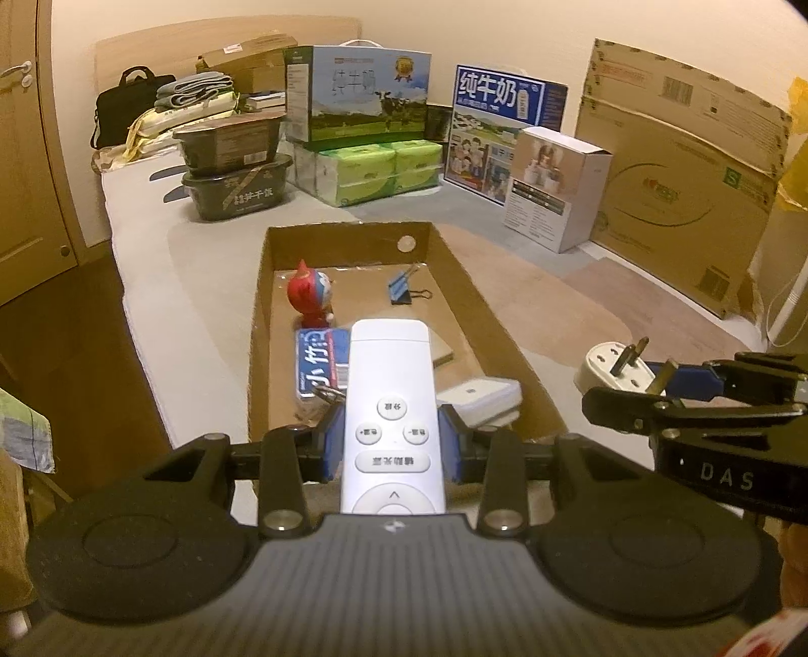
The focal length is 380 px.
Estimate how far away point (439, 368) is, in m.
0.37
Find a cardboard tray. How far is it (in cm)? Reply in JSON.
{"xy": [360, 256], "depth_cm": 48.9}
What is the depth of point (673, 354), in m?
0.41
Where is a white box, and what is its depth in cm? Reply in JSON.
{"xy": [556, 183], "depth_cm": 54.2}
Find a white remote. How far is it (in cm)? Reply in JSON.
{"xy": [391, 459], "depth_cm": 13.0}
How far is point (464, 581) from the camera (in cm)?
4.6
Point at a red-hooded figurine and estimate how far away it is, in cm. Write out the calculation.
Position in the image: (307, 290)
Endpoints: (287, 295), (331, 292)
Size in the image = √((331 - 287)² + (295 - 292)²) = 44 px
Real size ≈ 4.3 cm
Distance from the camera = focal length · real size / size in the image = 380 · 4.3 / 44 = 37.1 cm
